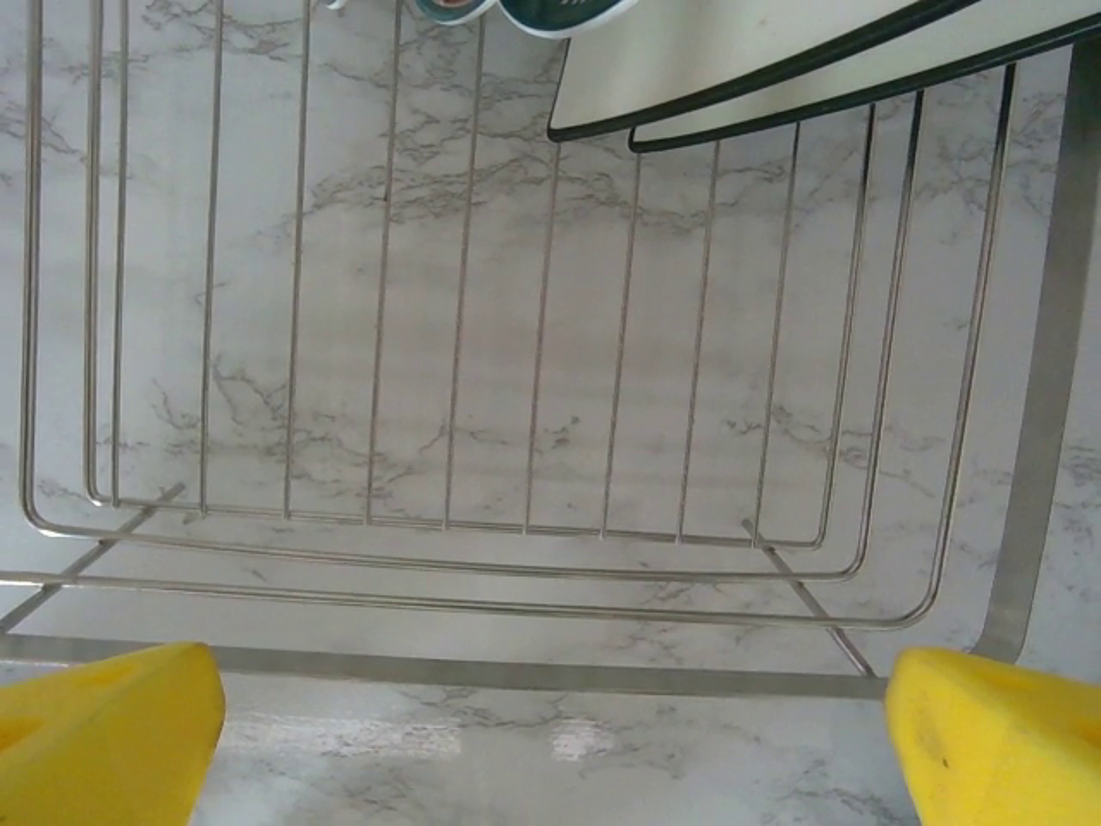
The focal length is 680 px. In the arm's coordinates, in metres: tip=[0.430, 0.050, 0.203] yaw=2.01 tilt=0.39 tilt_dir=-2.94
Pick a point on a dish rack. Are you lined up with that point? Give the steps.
Dish rack: at (190, 520)
Spot straight below the gripper: (513, 481)
Offset right in the picture ~ -0.132 m
Offset up in the picture ~ -0.014 m
Picture right, in the arm's axes = (cos(yaw), sin(yaw)) = (cos(2.01), sin(2.01)) = (-0.425, 0.905)
Picture up, in the arm's axes = (-sin(yaw), cos(yaw)) = (-0.905, -0.425)
Move = offset right * picture right + offset up * picture up = -0.132 * (-0.425, 0.905) + (-0.014) * (-0.905, -0.425) = (0.069, -0.114) m
Goal = tip + move = (0.430, 0.050) + (0.069, -0.114) = (0.499, -0.064) m
Distance to move = sqrt(0.069**2 + (-0.114)**2) = 0.133 m
Lined up (within 0.02 m)? 0.133 >= 0.02, so no
